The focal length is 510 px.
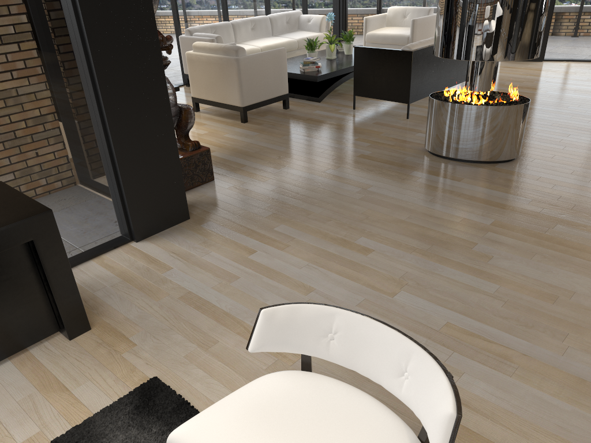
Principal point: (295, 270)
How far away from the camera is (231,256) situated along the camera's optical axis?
3478mm

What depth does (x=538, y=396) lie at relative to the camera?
90.0 inches

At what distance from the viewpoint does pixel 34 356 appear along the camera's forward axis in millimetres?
2679

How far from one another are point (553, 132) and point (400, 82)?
5.75 ft

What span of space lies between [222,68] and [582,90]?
4.76 m

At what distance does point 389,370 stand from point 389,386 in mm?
66

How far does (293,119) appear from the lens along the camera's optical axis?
6.26 meters

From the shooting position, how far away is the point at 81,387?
247 cm

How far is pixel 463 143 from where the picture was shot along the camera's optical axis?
4.66 meters

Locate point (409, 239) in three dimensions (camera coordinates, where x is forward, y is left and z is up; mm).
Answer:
(3562, -797, 214)

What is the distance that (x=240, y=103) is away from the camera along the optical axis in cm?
609

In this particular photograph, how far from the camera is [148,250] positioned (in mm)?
3601

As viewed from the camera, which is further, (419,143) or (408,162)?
(419,143)

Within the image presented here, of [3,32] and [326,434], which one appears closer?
[326,434]

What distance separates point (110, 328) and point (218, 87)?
167 inches

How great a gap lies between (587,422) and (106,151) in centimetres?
312

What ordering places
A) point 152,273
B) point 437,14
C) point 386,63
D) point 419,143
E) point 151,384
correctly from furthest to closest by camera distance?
point 386,63 → point 419,143 → point 437,14 → point 152,273 → point 151,384

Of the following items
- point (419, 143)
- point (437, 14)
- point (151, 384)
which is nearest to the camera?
point (151, 384)

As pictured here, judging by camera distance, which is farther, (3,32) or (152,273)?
(152,273)

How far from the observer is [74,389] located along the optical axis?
2.46 m

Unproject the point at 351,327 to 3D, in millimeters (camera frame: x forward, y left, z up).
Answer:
(1752, -194, -198)

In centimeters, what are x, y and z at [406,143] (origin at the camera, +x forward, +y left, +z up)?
(530, -116, 132)

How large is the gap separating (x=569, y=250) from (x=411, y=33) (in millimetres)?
6139
